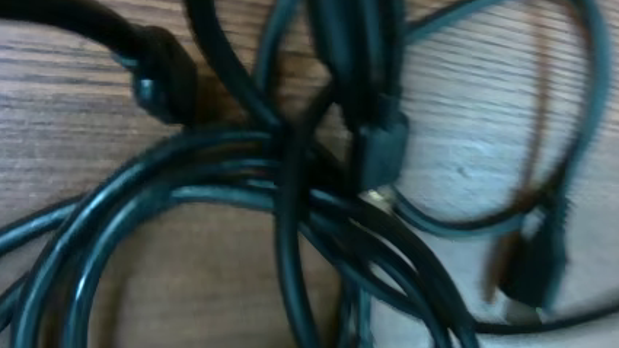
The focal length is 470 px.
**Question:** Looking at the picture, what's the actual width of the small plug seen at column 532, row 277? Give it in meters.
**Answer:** Approximately 0.019 meters

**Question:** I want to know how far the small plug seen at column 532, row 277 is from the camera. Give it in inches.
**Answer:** Approximately 7.1 inches

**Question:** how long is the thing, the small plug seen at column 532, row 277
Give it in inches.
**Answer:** Approximately 1.7 inches

